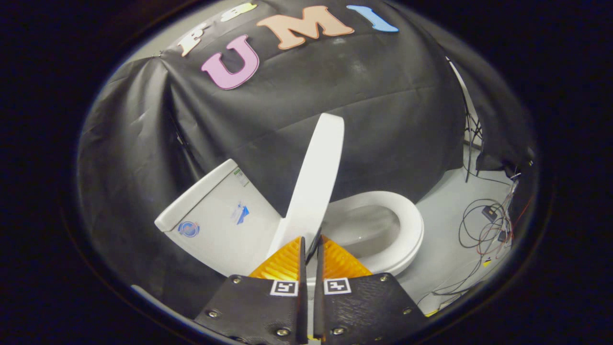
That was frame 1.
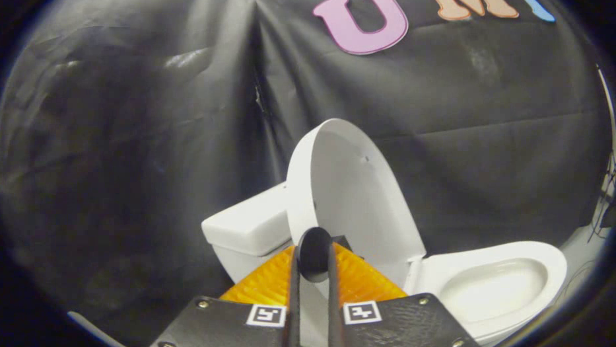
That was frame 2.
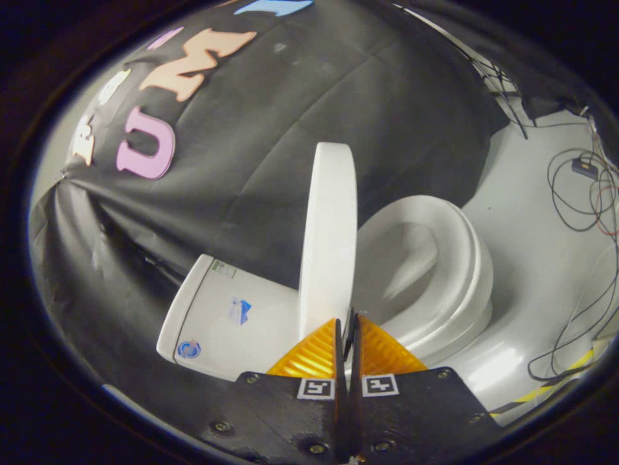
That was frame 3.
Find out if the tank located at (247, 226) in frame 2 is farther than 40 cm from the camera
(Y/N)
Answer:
N
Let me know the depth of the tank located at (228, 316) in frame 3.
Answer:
The tank located at (228, 316) in frame 3 sits about 41.7 cm away.
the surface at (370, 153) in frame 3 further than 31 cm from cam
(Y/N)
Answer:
Y
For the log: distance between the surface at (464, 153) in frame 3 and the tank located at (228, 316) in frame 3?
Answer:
roughly 92.9 cm
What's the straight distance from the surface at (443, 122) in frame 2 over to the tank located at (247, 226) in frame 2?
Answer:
Around 62.7 cm.
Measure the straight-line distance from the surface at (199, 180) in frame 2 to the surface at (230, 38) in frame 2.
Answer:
About 55.4 cm apart.
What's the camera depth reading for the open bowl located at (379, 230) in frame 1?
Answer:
Roughly 47.0 cm from the viewpoint.
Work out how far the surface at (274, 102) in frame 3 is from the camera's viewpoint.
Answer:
Maybe 52.3 cm.
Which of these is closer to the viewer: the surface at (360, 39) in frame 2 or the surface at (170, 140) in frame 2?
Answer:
the surface at (170, 140) in frame 2
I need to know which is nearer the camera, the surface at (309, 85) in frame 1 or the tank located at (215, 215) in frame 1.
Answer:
The nearer one is the tank located at (215, 215) in frame 1.
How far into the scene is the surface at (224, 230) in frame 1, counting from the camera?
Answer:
Its depth is about 34.6 cm.
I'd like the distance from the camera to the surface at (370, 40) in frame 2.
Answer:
About 57.5 cm.
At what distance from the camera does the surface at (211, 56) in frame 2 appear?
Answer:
54.1 cm or so.
